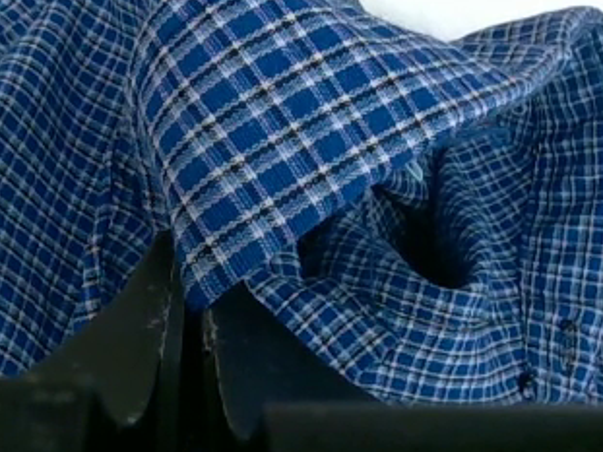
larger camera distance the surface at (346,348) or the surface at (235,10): The surface at (346,348).
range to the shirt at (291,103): 11.3 centimetres.
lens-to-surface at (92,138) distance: 21.8 centimetres.
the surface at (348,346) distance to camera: 20.4 centimetres.
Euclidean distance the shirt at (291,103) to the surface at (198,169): 1.7 centimetres.
